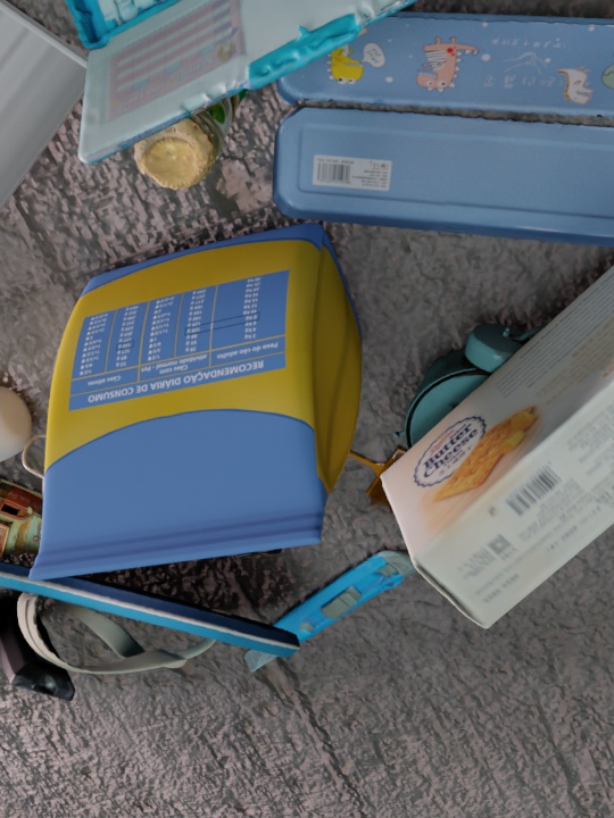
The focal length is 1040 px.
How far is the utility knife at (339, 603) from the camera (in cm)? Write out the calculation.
Opposite edges: (244, 656), (409, 557)
Actual span parallel to the image plane ≈ 14.0 cm
Span in the image = √((409 − 244)² + (656 − 557)²) = 192 px
Distance = focal length × actual span / span in the image = 1040 × 14.0 / 192 = 75.8 cm
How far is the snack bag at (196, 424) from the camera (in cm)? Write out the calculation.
Opposite edges: (199, 246), (199, 559)
Actual span parallel to the image plane ≈ 17.0 cm
Span in the image = 559 − 246 = 313 px
Distance = focal length × actual span / span in the image = 1040 × 17.0 / 313 = 56.5 cm
